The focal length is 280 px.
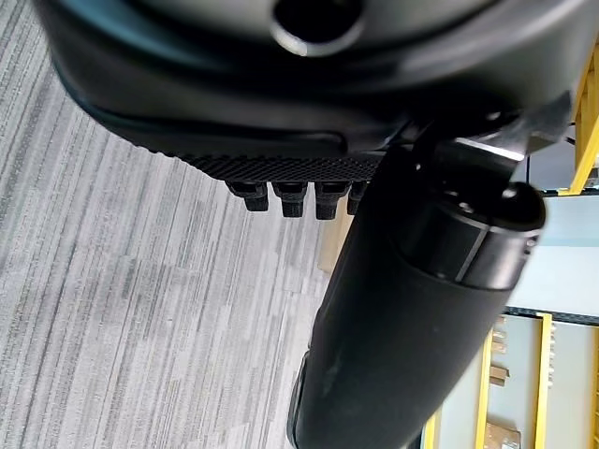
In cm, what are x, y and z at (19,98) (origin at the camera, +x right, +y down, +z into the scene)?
(-51.4, -24.0, 48.1)

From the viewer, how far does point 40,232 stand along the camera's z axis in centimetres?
52.3

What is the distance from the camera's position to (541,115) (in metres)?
0.05

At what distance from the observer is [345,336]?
0.216 feet

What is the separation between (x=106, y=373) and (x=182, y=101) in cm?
78.9

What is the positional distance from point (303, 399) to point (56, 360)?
710 mm

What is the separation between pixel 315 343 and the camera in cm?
7.6

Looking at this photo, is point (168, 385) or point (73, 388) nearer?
point (73, 388)

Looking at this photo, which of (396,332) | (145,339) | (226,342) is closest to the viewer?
(396,332)

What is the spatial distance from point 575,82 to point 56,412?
0.83m

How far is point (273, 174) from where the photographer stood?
3.51 inches

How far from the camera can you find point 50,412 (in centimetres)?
53.8

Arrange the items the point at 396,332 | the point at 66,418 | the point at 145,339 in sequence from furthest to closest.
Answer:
the point at 145,339 → the point at 66,418 → the point at 396,332

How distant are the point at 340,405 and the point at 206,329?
874 millimetres

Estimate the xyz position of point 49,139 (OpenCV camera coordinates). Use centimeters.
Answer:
(-49.6, -18.1, 52.5)

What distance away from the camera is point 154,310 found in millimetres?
703

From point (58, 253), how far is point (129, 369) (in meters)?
0.31

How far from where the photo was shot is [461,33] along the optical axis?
4.0cm

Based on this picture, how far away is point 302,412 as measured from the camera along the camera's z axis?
0.08 metres

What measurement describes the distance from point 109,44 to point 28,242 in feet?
2.21

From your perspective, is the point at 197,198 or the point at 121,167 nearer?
the point at 121,167

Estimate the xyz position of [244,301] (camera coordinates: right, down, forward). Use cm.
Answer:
(-24.1, 22.9, 98.9)

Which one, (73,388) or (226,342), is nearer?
(73,388)
